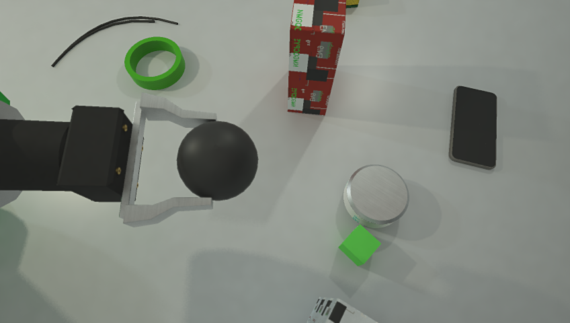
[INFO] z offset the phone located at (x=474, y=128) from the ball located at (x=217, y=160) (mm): 264
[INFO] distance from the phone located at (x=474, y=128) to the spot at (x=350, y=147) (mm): 198
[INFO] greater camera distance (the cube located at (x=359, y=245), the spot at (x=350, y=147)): spot at (x=350, y=147)
